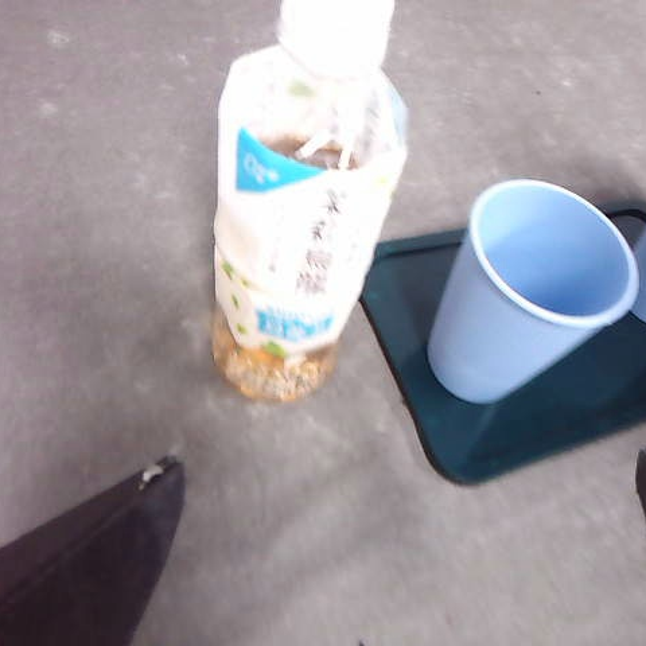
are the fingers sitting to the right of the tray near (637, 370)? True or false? false
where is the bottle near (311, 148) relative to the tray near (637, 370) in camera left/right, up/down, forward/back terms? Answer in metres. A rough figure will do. 0.18 metres to the left, then 0.09 metres up, then 0.22 metres back
